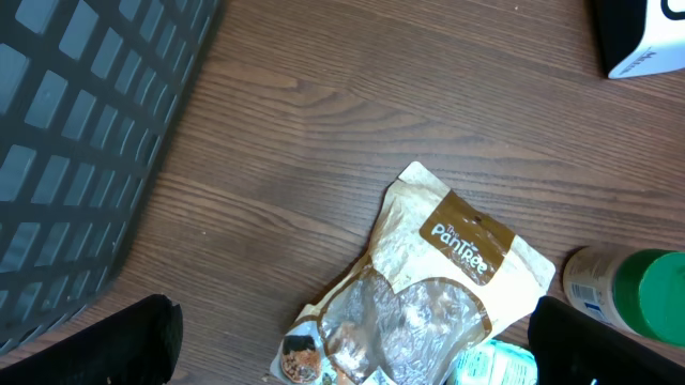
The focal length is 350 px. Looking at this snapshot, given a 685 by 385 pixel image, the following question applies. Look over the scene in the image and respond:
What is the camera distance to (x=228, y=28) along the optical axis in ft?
1.120

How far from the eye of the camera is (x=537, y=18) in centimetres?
35.3

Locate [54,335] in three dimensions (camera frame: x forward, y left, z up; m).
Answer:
(0.304, 0.256, -0.125)

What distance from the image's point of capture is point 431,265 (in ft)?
0.930

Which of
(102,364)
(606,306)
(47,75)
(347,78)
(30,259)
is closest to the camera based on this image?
(102,364)

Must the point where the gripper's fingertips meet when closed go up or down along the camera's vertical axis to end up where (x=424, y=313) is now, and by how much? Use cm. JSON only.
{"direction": "down", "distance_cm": 6.4}

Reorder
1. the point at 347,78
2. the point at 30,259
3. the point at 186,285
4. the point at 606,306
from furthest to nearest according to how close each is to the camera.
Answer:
the point at 347,78 → the point at 186,285 → the point at 606,306 → the point at 30,259

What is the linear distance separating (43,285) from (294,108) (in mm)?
229

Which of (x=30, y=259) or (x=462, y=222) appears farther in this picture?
(x=462, y=222)

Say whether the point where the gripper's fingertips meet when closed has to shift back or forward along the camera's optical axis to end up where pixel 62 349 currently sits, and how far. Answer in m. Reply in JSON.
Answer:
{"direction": "back", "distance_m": 0.031}

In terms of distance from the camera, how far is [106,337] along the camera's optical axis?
6.9cm

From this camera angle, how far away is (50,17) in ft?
0.479

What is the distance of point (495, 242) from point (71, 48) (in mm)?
311

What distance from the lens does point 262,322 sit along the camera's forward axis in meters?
0.311

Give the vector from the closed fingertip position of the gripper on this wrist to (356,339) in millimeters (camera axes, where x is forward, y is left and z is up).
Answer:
(190, -12, -86)

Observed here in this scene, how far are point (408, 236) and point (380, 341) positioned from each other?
0.287 feet

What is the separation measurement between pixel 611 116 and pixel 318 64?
296 mm

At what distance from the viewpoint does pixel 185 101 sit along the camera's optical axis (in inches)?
12.86

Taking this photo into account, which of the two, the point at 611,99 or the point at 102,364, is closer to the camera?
the point at 102,364

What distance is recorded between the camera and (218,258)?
0.316 m

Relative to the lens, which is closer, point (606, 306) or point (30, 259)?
point (30, 259)

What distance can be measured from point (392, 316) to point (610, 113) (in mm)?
296

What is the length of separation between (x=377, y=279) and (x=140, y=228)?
0.720ft

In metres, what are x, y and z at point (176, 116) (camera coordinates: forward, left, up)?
(0.305, 0.148, 0.069)

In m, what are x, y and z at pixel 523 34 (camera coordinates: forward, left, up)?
(0.350, -0.183, 0.162)

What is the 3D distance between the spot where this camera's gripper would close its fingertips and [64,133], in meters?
0.174

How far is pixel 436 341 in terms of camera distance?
0.917 ft
